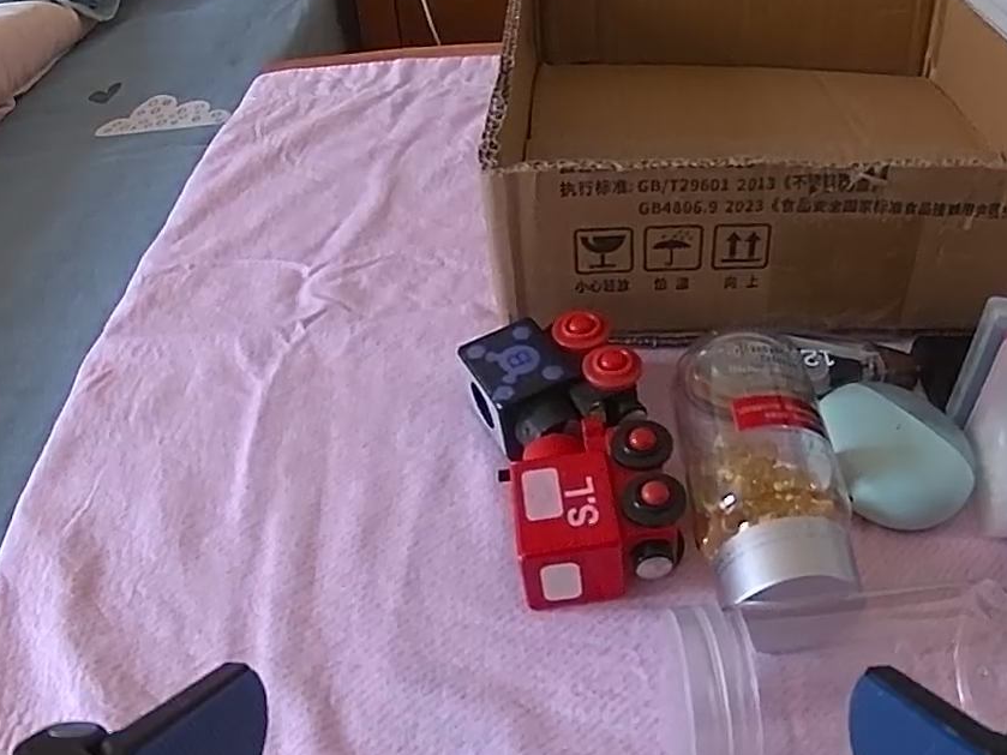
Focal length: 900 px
> If this photo were flipped top-to-bottom, would the silver cap at pixel [799, 556] appear to the right or left of the red toy train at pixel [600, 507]?
right
> When grasped by the same hand, would the silver cap at pixel [799, 556] stick out less far from the fingers than the red toy train?
yes
> Should a planner that only sees the left half of the picture be able to grasp the cardboard box at pixel [753, 198]?
no
> If each were laid down on its own shelf, which would need the shorter shelf, the silver cap at pixel [799, 556] or the red toy train?
the silver cap
> Which direction, right or left, is a sideways-moving arm going if it passes over the silver cap at pixel [799, 556] before the red toy train?
left
